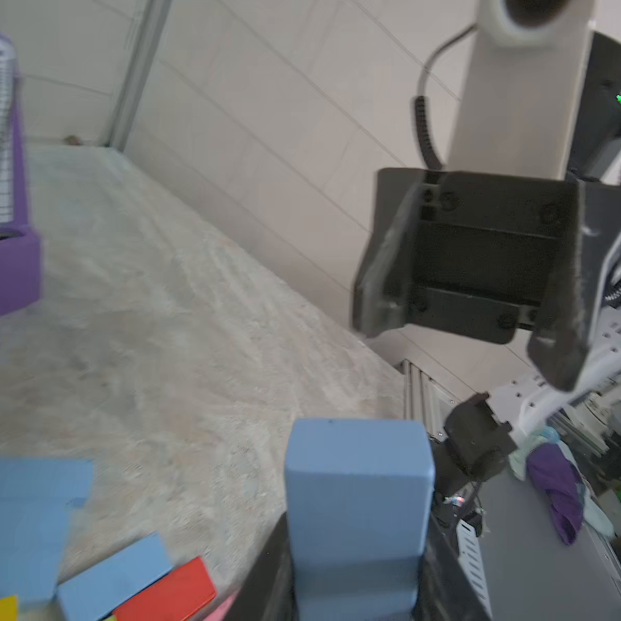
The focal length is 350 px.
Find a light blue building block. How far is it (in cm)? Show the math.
Pixel: (358, 467)
Opposite edges: (288, 519), (428, 519)
Apparent span = 428 - 288 = 140 px
True span ≈ 2.8 cm
Depth = focal length · true span / apparent span = 350 · 2.8 / 140 = 7.0 cm
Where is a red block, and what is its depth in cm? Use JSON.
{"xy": [172, 600], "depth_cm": 23.0}
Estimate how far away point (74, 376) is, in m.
0.306
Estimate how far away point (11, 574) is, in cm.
19.6
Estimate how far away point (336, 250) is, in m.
0.702
